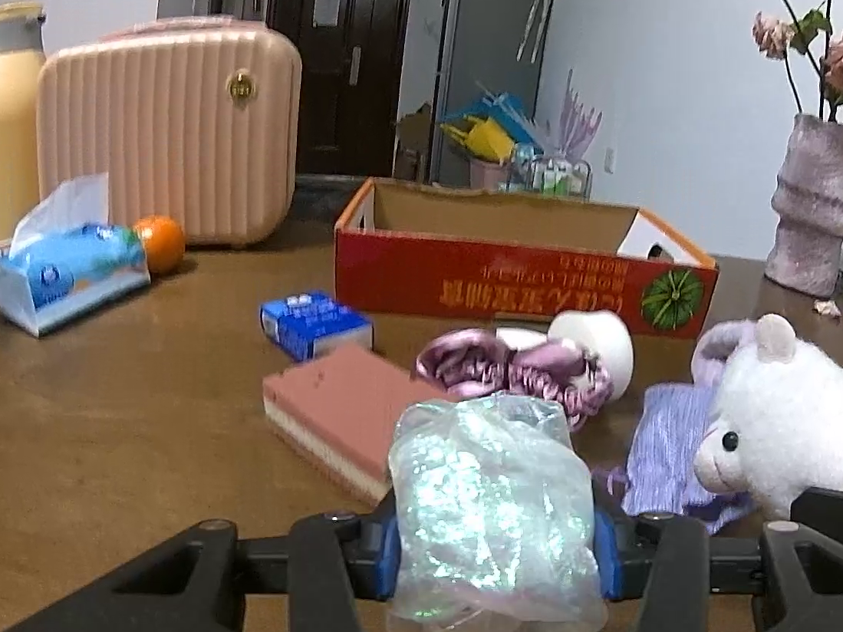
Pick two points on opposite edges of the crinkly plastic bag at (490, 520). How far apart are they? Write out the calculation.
Real span ≈ 4.0 cm
Endpoints: (398, 520), (593, 520)
Apparent span = 593 - 398 = 195 px
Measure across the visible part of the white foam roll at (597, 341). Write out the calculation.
Real span ≈ 5.7 cm
Endpoints: (568, 312), (632, 375)
Apparent span = sqrt((632 - 568)^2 + (375 - 312)^2) = 90 px
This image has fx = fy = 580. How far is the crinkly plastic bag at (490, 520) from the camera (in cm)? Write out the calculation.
Distance = focal length * real span / apparent span = 580 * 4.0 / 195 = 11.9 cm
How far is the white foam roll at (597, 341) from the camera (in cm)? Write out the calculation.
Distance = focal length * real span / apparent span = 580 * 5.7 / 90 = 36.7 cm
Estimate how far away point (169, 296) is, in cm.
45.1
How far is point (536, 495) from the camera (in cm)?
11.6
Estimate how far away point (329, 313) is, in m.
0.40
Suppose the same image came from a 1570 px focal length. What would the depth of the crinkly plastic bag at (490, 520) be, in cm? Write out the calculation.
Distance = focal length * real span / apparent span = 1570 * 4.0 / 195 = 32.2 cm
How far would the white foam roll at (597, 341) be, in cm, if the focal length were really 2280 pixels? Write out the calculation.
Distance = focal length * real span / apparent span = 2280 * 5.7 / 90 = 144.4 cm
